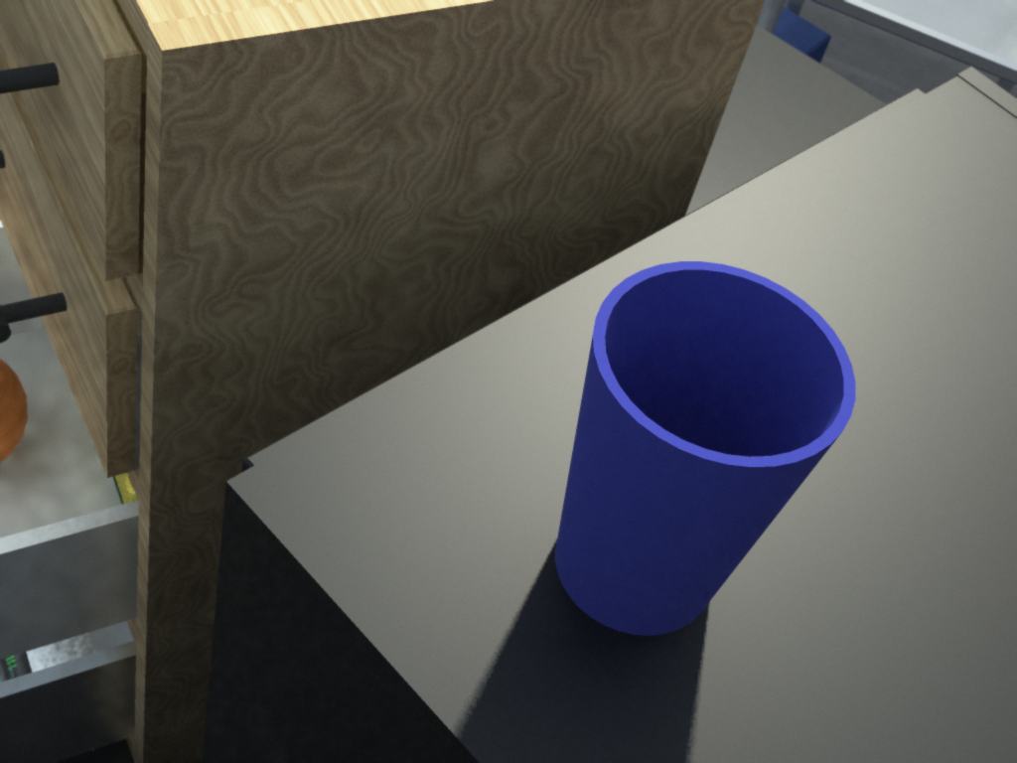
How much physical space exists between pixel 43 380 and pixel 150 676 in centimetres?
17.8

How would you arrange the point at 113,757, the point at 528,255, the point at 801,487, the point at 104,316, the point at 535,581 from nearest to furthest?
the point at 535,581 → the point at 801,487 → the point at 104,316 → the point at 528,255 → the point at 113,757

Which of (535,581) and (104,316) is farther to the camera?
(104,316)

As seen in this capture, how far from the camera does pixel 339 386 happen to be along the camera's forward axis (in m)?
0.650

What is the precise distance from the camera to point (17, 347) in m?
0.844

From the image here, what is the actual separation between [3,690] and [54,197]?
269 millimetres

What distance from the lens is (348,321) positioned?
0.619 metres

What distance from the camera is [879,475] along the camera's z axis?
488 mm

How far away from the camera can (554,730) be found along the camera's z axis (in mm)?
409

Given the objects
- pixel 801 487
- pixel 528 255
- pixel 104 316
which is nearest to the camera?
pixel 801 487

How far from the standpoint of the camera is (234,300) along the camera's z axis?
0.578m

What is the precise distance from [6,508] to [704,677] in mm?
463

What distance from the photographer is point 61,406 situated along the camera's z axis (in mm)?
824

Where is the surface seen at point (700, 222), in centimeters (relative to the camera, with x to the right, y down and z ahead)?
(6.7, -5.6, 55.0)

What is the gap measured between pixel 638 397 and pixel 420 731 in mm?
107

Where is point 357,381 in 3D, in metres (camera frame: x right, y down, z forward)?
(-0.063, 0.000, 0.653)

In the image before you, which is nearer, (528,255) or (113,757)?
(528,255)

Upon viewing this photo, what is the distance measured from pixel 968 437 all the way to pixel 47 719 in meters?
0.498

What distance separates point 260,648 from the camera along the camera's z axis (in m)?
0.476

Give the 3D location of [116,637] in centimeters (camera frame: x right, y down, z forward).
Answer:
(-21.9, 14.3, 87.7)

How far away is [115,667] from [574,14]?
1.374ft

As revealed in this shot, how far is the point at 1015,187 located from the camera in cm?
59.7

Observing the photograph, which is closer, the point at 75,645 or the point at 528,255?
the point at 528,255
